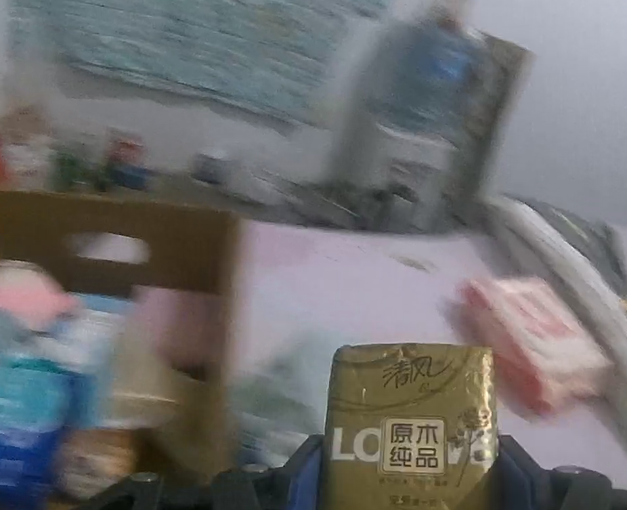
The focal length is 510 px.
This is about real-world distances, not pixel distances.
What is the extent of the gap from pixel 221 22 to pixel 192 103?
32.8 cm

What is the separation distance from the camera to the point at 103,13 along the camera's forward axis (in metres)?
1.65

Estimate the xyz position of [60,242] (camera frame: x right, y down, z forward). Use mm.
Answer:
(-258, -21, 470)

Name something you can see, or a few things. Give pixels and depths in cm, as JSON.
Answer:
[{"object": "gold tissue pack", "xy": [410, 456], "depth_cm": 12.0}, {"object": "pink table", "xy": [338, 286], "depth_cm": 62.3}, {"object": "cardboard box", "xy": [67, 246], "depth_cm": 47.5}]

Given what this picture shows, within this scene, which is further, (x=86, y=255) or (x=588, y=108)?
(x=588, y=108)

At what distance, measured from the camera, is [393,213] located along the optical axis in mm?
1664

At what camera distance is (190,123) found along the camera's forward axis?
6.290 feet

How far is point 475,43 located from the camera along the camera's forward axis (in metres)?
1.57

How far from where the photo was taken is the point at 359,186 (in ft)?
6.12

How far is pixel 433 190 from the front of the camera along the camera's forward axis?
1.83 metres

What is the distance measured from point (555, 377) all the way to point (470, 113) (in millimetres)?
1515

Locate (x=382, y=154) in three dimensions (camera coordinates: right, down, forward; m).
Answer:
(0.229, -0.353, 1.733)

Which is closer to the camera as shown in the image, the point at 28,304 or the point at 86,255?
the point at 28,304

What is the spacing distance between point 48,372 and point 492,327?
442 millimetres

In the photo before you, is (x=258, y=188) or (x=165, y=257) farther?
(x=258, y=188)

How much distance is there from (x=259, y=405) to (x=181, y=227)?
0.21 meters

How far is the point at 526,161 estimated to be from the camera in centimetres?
203.9

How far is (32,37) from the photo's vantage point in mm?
1637
